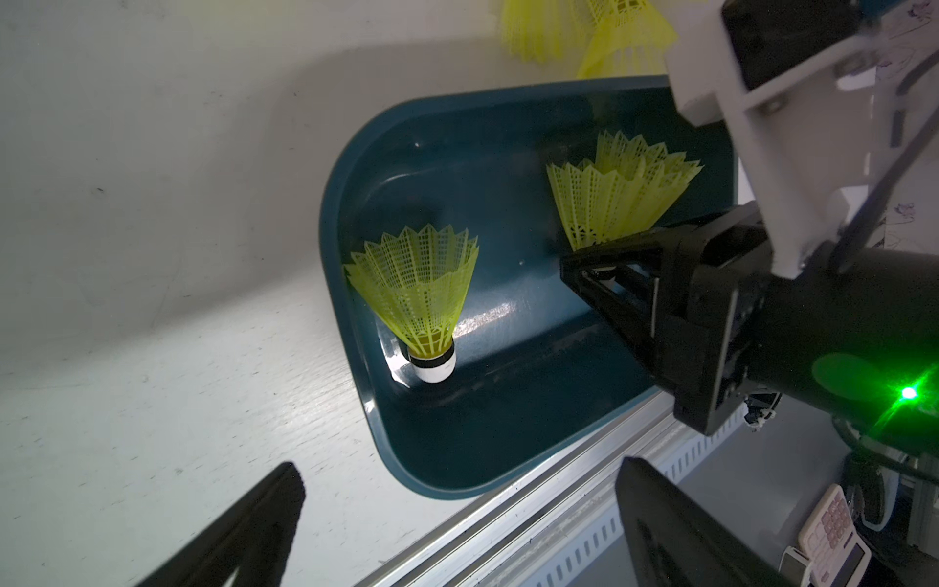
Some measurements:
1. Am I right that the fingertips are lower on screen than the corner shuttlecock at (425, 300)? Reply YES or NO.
YES
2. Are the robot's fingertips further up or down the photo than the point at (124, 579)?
up
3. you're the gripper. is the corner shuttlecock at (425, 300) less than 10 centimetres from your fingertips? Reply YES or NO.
YES
